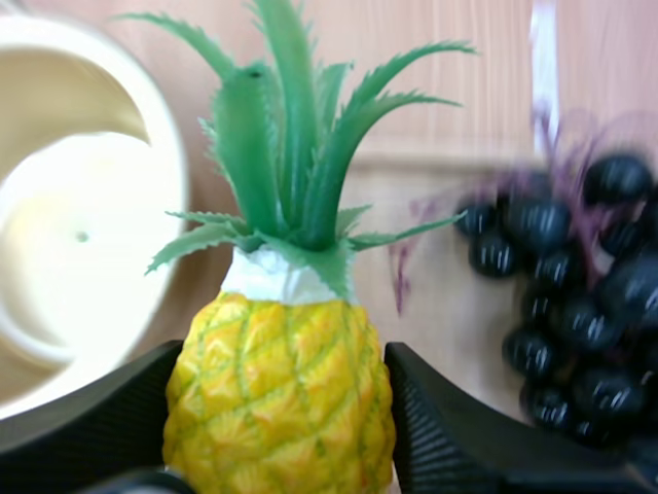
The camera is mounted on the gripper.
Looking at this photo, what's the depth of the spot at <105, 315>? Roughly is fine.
~207 mm
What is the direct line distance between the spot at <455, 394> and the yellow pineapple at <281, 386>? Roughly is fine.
~37 mm
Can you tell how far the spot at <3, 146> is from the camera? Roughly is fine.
~206 mm
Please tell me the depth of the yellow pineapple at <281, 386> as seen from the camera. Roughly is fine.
~83 mm
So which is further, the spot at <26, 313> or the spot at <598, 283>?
the spot at <26, 313>
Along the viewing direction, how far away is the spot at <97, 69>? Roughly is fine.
~158 mm
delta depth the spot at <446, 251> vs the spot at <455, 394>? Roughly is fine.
~103 mm
